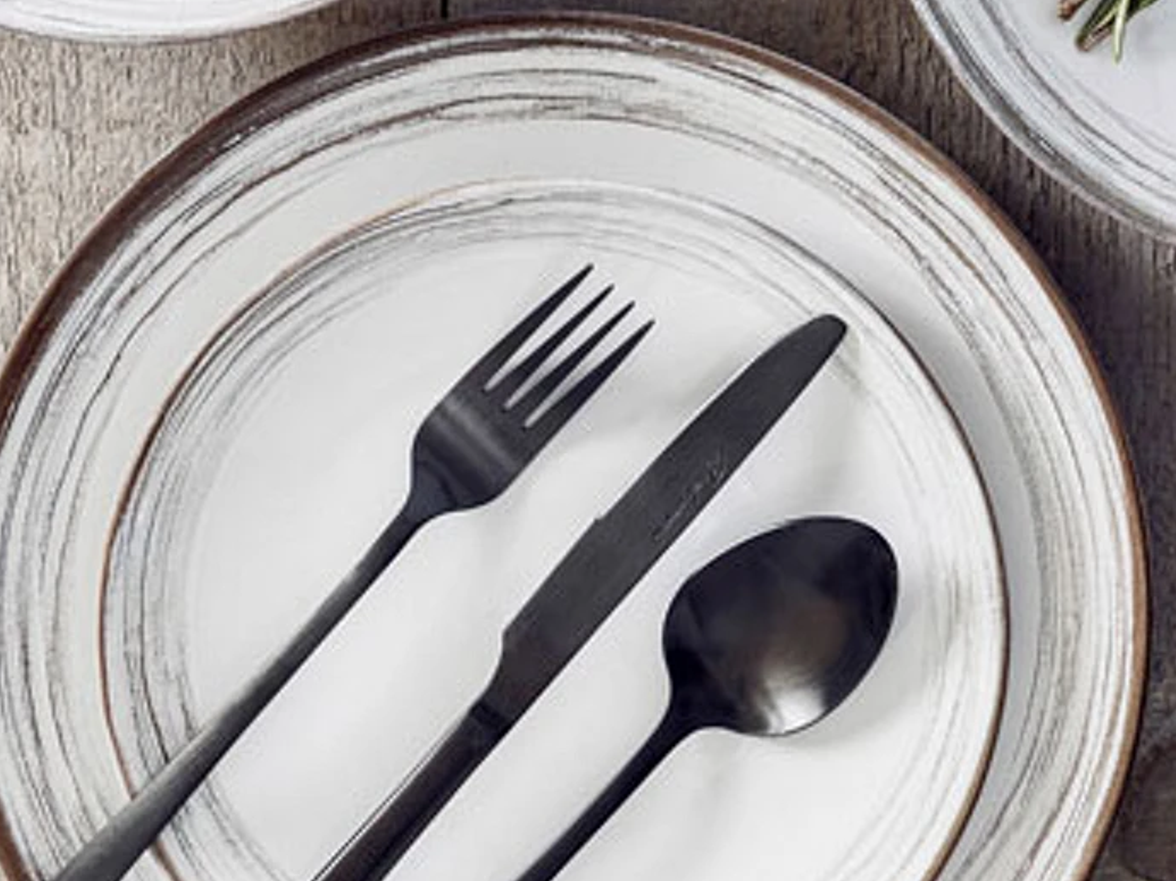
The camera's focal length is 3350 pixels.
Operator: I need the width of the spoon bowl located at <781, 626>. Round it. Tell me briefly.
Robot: To grasp the spoon bowl located at <781, 626>, the gripper must open about 0.05 m.
